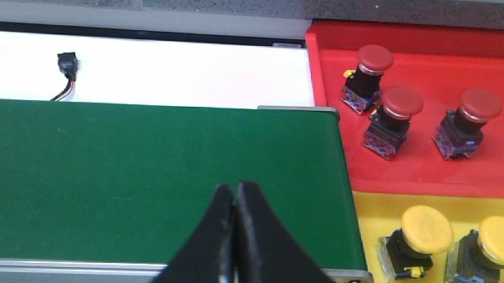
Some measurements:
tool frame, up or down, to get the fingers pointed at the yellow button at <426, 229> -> down
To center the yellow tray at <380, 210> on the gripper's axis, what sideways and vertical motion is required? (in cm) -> right by 13.3 centimeters, down by 16.0 centimeters
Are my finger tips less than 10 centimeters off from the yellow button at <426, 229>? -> no
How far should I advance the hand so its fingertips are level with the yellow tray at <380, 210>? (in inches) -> 9.1 inches
